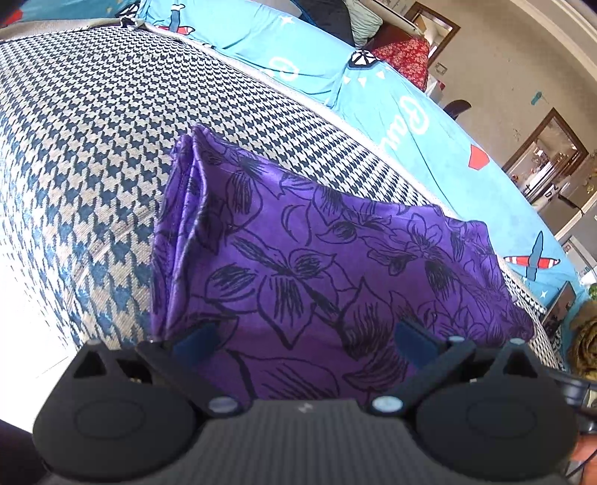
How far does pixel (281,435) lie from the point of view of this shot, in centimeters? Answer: About 5.0 cm.
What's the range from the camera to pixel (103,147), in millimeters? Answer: Its depth is about 194 mm.
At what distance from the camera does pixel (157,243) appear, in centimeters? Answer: I'd say 15.9 cm.
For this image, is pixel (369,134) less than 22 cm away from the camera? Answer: no
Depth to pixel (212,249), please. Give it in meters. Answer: About 0.177 m from the camera.
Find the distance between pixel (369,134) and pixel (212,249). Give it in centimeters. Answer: Roughly 48.2 cm.
